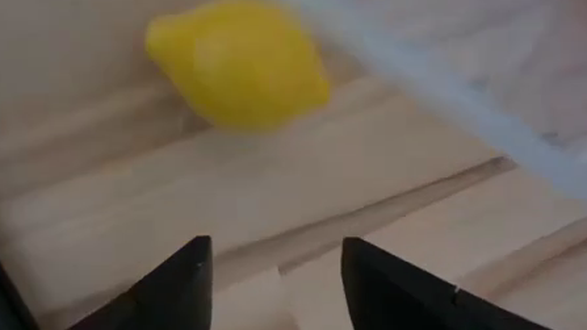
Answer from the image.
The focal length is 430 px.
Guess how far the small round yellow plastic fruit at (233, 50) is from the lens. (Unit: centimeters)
Close to 13.0 cm.

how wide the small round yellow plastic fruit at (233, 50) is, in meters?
Probably around 0.045 m.

